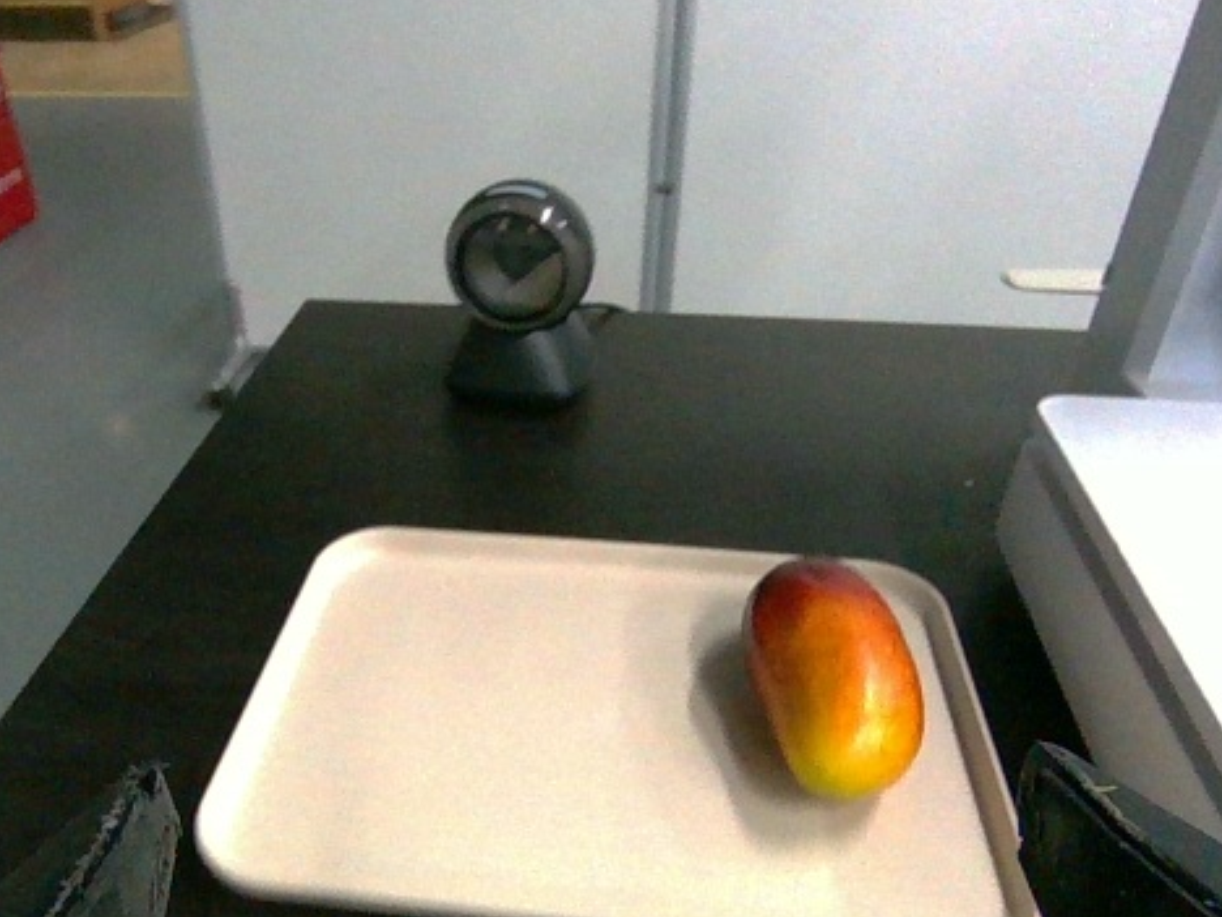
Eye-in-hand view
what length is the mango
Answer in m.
0.101
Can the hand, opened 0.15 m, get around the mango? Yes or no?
Yes
